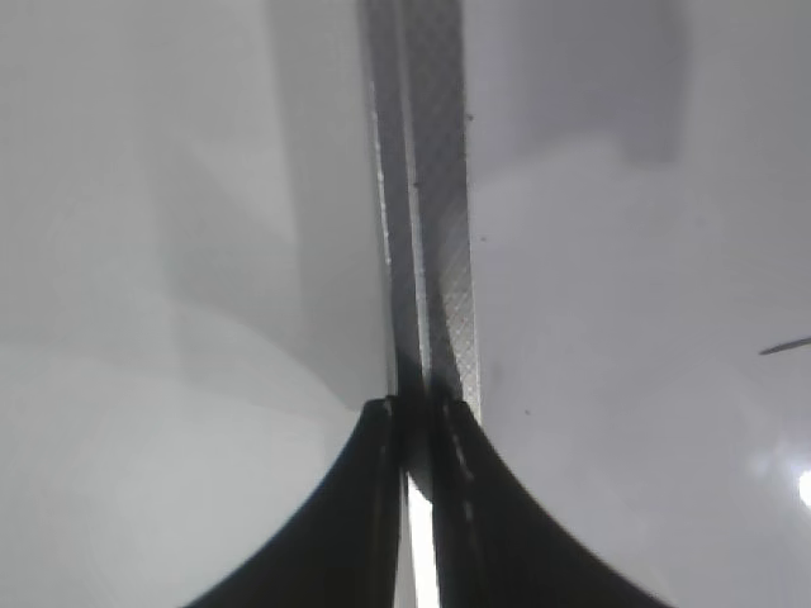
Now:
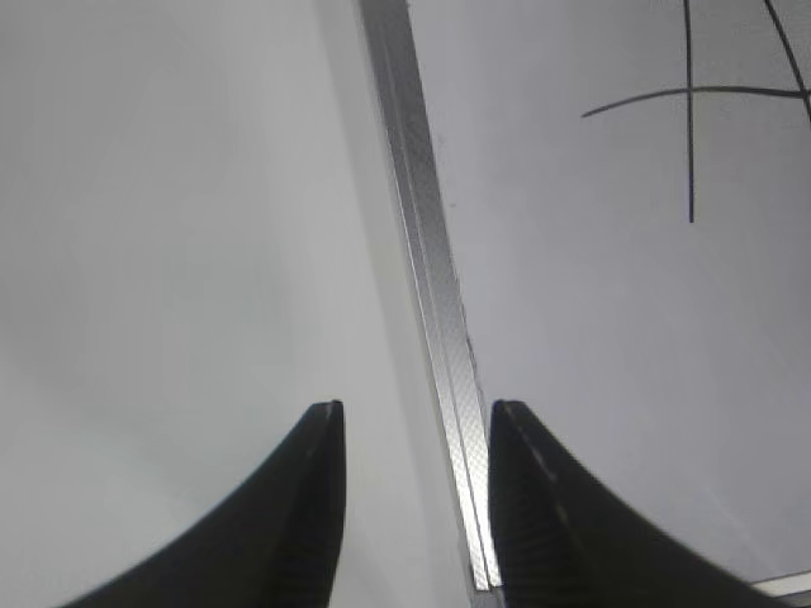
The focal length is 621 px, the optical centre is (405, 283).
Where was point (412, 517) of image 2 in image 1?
out of view
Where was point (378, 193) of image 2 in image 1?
hidden
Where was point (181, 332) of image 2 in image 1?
out of view
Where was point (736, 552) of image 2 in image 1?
out of view
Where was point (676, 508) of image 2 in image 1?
out of view
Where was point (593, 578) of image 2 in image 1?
on the gripper
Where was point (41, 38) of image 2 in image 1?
out of view
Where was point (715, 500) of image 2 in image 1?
out of view
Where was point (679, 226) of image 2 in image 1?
out of view
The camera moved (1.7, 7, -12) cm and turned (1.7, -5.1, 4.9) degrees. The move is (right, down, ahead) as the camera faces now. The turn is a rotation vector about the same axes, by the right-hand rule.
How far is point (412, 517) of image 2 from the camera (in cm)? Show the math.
Same point in image 1: out of view, so can't triangulate
Depth by eye ≈ 29.5 cm
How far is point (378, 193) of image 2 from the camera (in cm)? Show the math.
Same point in image 1: hidden, so can't triangulate
Depth by eye ≈ 25.7 cm
